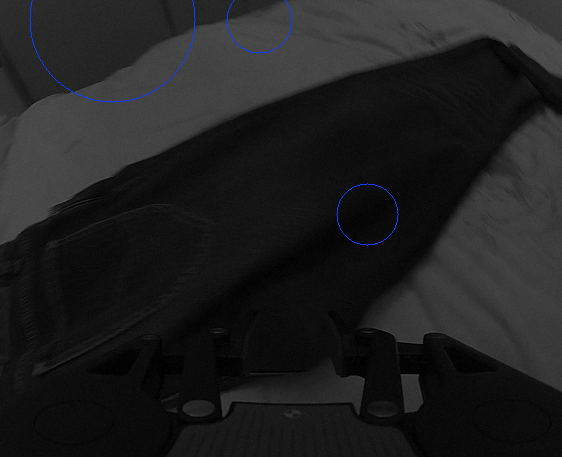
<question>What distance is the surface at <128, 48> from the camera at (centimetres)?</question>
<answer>130.2</answer>
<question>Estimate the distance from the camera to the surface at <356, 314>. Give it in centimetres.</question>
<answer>21.3</answer>
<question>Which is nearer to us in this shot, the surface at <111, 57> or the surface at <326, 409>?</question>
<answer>surface at <326, 409></answer>
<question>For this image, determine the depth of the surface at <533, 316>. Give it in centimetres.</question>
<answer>18.8</answer>
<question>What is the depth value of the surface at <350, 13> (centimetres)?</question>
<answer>50.5</answer>
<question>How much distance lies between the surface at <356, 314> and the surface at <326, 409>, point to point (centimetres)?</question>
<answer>16.3</answer>
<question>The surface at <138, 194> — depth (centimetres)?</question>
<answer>29.2</answer>
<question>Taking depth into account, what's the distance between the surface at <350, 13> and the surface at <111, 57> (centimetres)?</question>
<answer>137.9</answer>
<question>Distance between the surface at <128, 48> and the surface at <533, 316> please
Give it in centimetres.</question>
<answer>183.0</answer>
